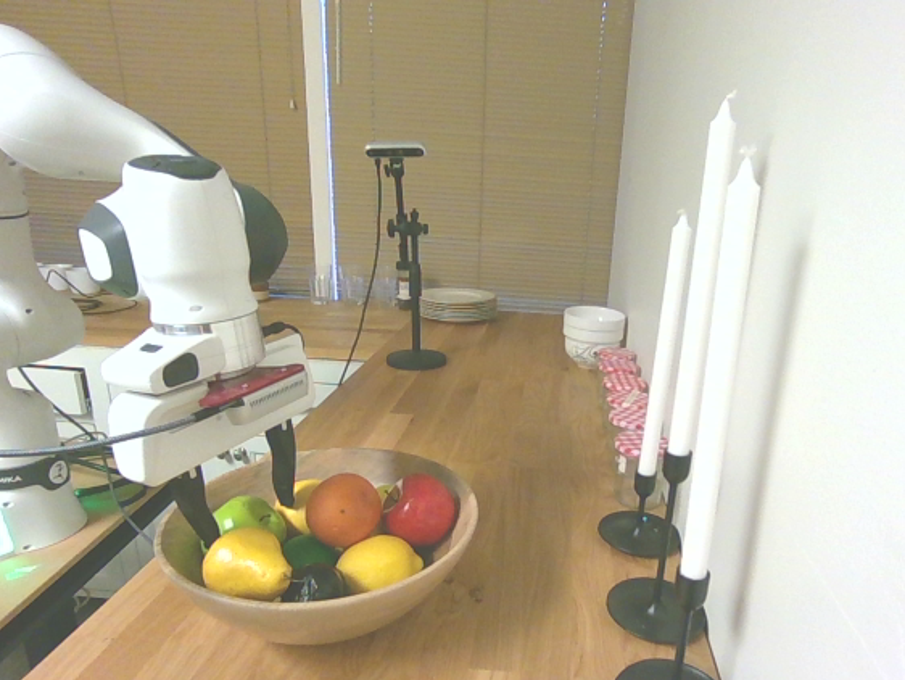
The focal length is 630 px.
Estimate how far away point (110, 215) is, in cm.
53.2
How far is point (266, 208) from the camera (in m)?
0.634
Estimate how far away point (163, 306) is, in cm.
52.3
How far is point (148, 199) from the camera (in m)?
0.492
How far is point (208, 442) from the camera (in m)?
0.564
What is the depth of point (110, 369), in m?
0.508
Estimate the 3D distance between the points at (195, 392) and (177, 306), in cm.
7.4
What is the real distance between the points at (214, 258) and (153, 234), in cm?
4.6
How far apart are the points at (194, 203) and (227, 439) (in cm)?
21.0
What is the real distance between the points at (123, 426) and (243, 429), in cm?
10.8
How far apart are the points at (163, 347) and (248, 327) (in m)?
0.069
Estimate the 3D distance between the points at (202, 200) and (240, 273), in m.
0.067
